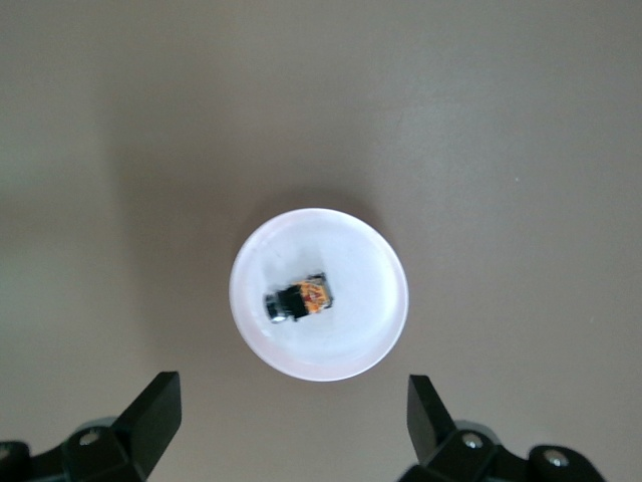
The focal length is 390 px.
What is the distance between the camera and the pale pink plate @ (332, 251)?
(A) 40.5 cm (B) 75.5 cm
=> (A) 40.5 cm
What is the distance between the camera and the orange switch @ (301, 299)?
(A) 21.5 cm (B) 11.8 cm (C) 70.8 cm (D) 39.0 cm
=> (D) 39.0 cm
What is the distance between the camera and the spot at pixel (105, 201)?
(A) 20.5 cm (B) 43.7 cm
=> (B) 43.7 cm
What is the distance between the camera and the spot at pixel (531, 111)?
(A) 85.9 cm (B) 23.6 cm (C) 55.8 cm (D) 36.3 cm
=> (D) 36.3 cm
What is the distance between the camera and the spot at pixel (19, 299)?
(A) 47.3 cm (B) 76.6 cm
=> (A) 47.3 cm
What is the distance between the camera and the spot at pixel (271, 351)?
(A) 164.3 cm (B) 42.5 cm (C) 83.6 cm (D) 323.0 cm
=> (B) 42.5 cm
